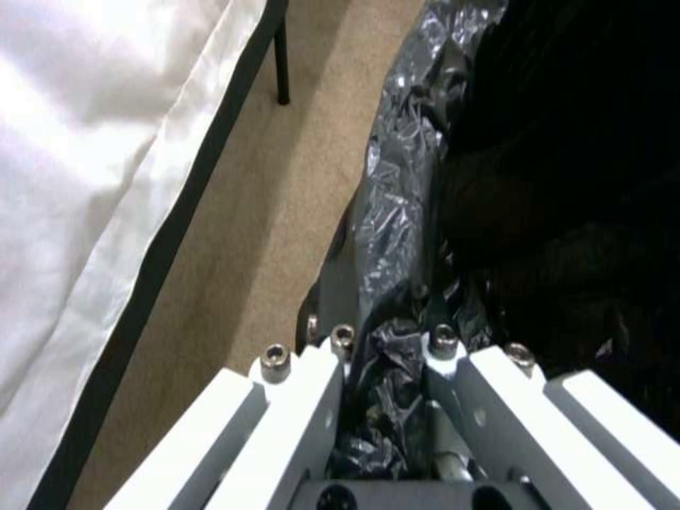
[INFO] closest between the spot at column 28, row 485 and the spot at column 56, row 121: spot at column 56, row 121
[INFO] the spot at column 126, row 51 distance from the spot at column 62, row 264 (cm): 7.7
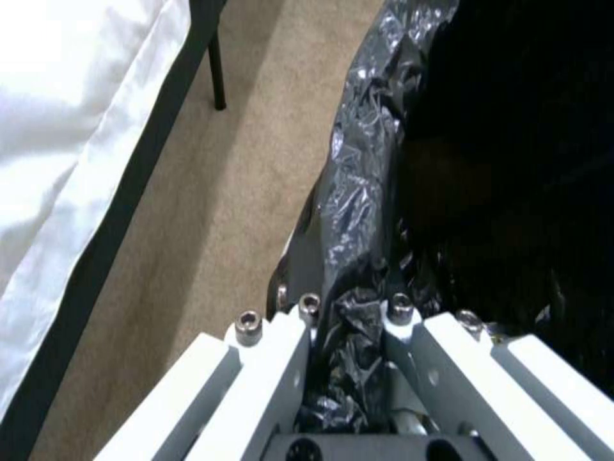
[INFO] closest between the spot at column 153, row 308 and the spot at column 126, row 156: spot at column 126, row 156
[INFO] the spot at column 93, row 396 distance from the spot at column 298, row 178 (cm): 44.7
